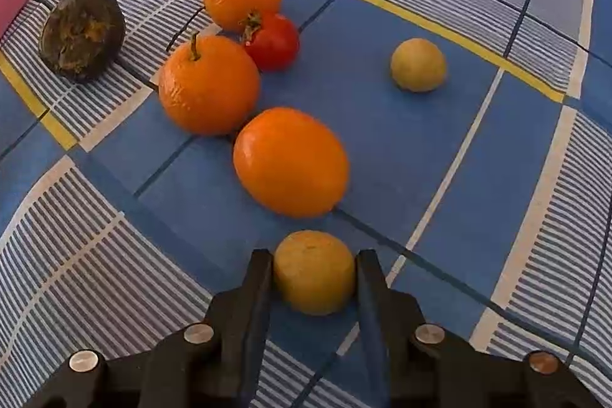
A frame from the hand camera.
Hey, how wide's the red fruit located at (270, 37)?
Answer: 0.024 m
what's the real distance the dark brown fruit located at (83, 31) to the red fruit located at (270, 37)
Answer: 0.093 m
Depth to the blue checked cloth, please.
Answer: 0.135 m
